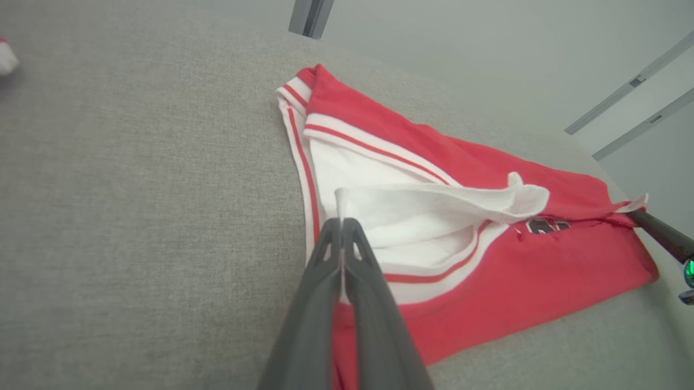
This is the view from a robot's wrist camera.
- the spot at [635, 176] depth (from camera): 845mm.
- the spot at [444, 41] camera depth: 611mm.
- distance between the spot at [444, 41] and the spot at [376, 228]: 643mm.
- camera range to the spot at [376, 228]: 152mm.
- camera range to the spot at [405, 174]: 188mm.
